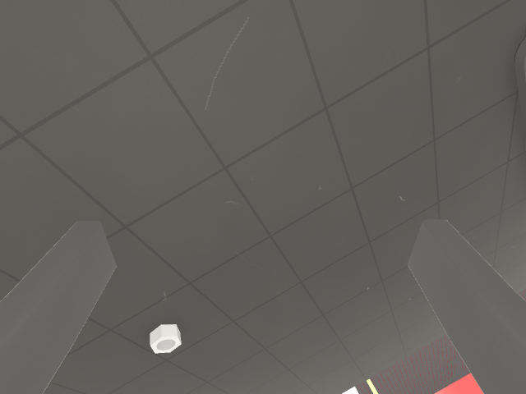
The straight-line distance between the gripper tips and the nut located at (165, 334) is 11.5 cm.
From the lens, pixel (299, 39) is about 11.7 cm away.
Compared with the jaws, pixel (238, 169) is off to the left.
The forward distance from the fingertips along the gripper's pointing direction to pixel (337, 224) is 6.6 cm.
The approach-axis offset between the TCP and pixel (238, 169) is 4.6 cm.
